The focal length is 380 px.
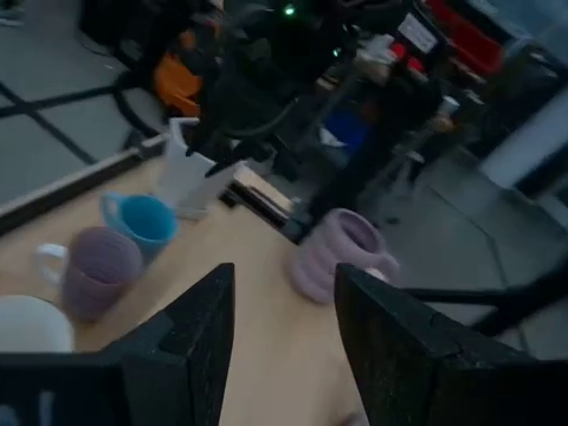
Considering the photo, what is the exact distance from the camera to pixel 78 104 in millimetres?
2226

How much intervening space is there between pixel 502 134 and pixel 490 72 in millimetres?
1756

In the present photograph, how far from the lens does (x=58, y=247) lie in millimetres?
414

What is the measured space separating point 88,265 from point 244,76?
297 millimetres

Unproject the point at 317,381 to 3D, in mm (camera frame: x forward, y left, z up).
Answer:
(422, -36, -185)

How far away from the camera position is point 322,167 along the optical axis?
133.66 inches

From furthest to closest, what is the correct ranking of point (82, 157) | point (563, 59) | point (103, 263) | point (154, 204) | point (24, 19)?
point (563, 59)
point (24, 19)
point (82, 157)
point (154, 204)
point (103, 263)

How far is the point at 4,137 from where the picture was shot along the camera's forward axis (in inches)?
67.91

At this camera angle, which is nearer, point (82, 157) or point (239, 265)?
point (239, 265)

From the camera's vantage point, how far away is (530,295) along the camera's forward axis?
70.5 centimetres

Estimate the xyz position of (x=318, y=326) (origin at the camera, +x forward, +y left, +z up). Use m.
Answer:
(0.485, -0.043, -0.142)

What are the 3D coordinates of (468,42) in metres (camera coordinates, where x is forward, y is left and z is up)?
(3.800, -1.750, 1.637)

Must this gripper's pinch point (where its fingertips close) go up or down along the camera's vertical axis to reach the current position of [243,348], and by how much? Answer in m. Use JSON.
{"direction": "down", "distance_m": 0.121}

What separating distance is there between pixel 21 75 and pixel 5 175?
0.887m

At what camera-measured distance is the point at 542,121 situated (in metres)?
5.061

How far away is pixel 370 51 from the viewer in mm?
2417

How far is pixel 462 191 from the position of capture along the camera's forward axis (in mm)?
5110

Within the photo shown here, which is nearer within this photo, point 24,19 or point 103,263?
point 103,263

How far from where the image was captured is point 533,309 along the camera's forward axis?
27.91 inches

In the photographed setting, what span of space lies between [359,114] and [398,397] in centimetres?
276.4

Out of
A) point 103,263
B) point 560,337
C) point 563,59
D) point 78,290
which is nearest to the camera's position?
point 78,290

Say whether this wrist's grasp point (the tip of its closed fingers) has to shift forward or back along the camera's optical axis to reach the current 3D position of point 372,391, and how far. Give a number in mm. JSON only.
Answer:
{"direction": "back", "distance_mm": 27}

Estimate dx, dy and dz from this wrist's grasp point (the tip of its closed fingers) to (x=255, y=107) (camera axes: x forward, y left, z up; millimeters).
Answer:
(248, 29, 119)

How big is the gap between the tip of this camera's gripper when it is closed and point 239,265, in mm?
375

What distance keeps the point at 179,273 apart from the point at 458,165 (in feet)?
19.369

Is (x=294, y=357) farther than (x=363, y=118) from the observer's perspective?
No

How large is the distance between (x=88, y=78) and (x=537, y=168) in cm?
548.8
